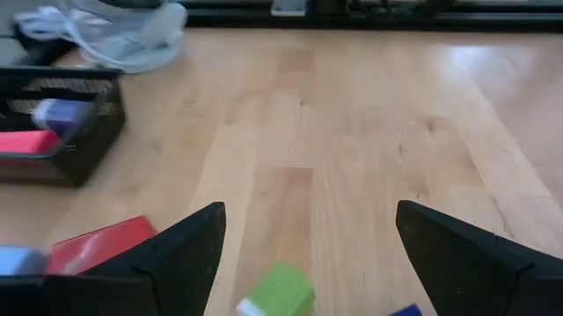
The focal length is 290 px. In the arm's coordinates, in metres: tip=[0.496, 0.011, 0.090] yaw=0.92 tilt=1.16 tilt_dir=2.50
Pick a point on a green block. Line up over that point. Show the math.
Green block: at (280, 292)
Going straight down, the gripper lands at: (304, 281)
Error right in the image ≈ -0.012 m
Error up in the image ≈ -0.007 m
Image right, in the arm's axes = (cos(yaw), sin(yaw)) = (cos(0.92), sin(0.92)) = (0.606, 0.796)
Image up, in the arm's axes = (-sin(yaw), cos(yaw)) = (-0.796, 0.606)
Move = error right × image right + error up × image up = -0.012 × (0.606, 0.796) + (-0.007) × (-0.796, 0.606) = (-0.002, -0.014) m
New position = tip + move = (0.496, 0.011) + (-0.002, -0.014) = (0.494, -0.003) m
Length of the move = √((-0.002)² + (-0.014)²) = 0.014 m
Lined up before moving (within 0.02 m)? 0.014 < 0.02, so yes
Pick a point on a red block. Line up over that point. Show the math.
Red block: at (101, 246)
Going straight down, the gripper lands at: (304, 281)
Error right in the image ≈ -0.120 m
Error up in the image ≈ 0.021 m
Image right, in the arm's axes = (cos(yaw), sin(yaw)) = (cos(0.92), sin(0.92)) = (0.606, 0.796)
Image up, in the arm's axes = (-sin(yaw), cos(yaw)) = (-0.796, 0.606)
Move = error right × image right + error up × image up = -0.120 × (0.606, 0.796) + 0.021 × (-0.796, 0.606) = (-0.089, -0.083) m
New position = tip + move = (0.496, 0.011) + (-0.089, -0.083) = (0.407, -0.072) m
Length of the move = √((-0.089)² + (-0.083)²) = 0.122 m
Lined up before moving (within 0.02 m)? 0.122 ≥ 0.02, so no
